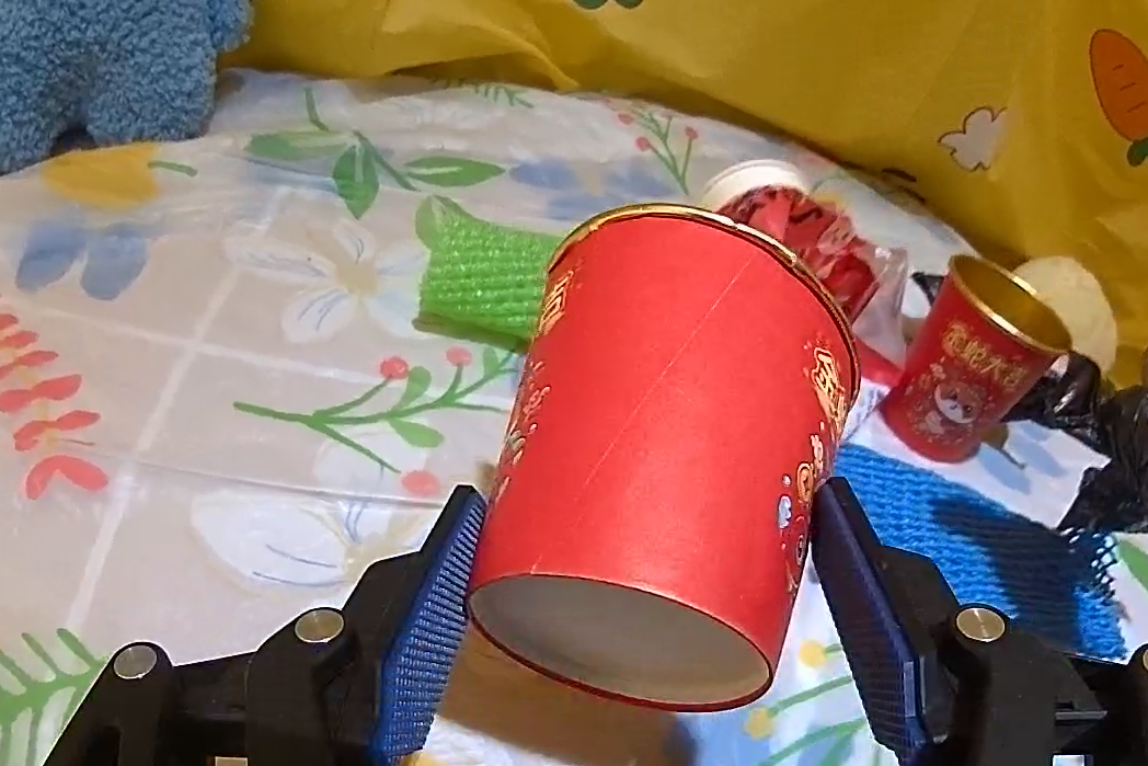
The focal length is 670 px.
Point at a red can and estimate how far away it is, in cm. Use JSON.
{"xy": [692, 378], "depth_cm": 10.9}
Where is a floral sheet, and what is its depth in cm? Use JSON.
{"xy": [90, 402], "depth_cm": 16.5}
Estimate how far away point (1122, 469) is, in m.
0.196
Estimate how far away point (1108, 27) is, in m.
0.487
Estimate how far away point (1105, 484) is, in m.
0.209
